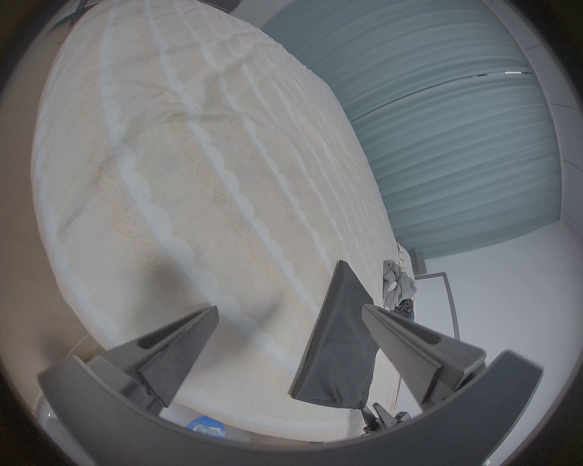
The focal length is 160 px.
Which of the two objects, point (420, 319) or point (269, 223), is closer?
point (269, 223)

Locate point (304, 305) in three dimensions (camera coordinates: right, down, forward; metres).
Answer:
(0.017, 0.092, 0.189)

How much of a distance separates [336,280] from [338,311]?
0.05m

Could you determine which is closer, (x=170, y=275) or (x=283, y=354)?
(x=170, y=275)

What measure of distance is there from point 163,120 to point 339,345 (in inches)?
14.00

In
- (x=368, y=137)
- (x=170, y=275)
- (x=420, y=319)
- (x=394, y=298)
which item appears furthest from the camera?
(x=368, y=137)

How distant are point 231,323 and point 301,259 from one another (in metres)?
0.12

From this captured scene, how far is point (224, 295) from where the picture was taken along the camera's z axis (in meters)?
0.12

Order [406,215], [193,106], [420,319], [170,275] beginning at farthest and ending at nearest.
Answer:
[406,215] → [420,319] → [193,106] → [170,275]

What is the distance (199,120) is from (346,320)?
0.35 meters

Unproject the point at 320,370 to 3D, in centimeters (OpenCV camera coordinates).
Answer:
(3.9, 18.3, 16.5)

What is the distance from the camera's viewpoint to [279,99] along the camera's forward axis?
0.26m

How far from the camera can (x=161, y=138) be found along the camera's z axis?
0.10m

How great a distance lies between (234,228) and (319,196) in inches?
7.29

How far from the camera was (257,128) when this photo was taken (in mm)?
195

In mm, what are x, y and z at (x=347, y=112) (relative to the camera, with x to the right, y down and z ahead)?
(524, -1115, 1185)

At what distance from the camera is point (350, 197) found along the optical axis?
0.43 meters

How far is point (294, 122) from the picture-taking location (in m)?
0.28

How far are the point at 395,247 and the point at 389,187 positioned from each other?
0.60 meters

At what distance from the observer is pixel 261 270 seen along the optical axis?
15.3 cm

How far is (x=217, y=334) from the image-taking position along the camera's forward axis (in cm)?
10.3

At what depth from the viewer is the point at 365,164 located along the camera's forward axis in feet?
2.96

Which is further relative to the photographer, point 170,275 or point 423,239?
point 423,239
